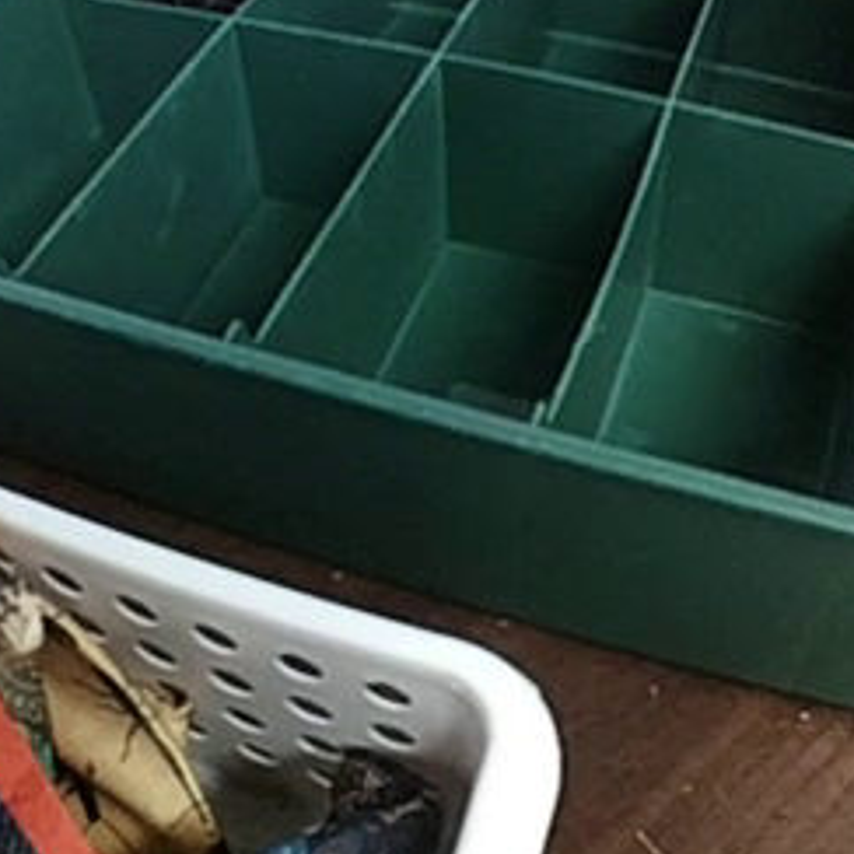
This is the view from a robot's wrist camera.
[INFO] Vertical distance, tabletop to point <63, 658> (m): 0.061
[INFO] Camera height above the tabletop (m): 0.240
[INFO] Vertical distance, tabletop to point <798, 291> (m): 0.018
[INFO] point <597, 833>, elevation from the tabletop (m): 0.000
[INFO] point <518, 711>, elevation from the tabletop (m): 0.084
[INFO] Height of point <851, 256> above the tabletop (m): 0.035
